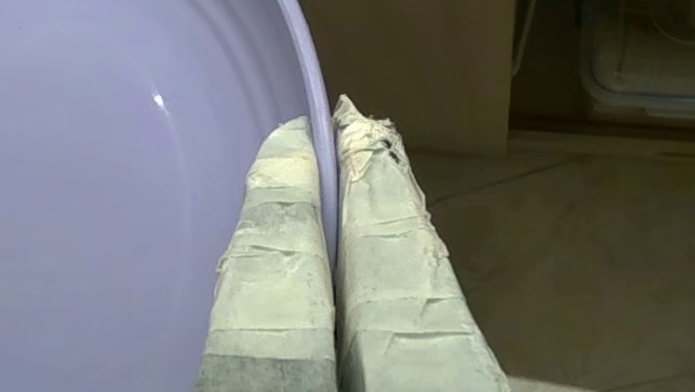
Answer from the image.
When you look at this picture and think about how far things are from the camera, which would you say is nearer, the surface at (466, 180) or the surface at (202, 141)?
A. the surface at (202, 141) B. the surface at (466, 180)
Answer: A
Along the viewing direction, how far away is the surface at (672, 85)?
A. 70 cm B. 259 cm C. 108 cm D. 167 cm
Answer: A
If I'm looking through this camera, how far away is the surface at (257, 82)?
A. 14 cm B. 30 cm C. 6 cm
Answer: A
